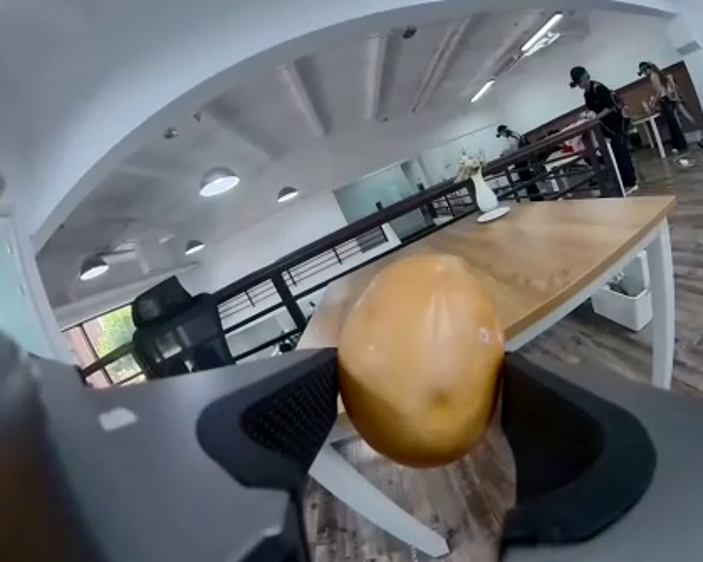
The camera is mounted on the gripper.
the white plate at <500, 213> range from camera: 2.9 feet.
deeper of the spot at <247, 148> and the spot at <230, 193>: The spot at <230, 193>.
d(the spot at <230, 193>, the white plate at <500, 213>): 23.9 feet.
the spot at <373, 121> depth: 20.4 feet.
range to the spot at <572, 136>: 3.8 feet.
viewer distance to the spot at <361, 244>: 23.4 feet.
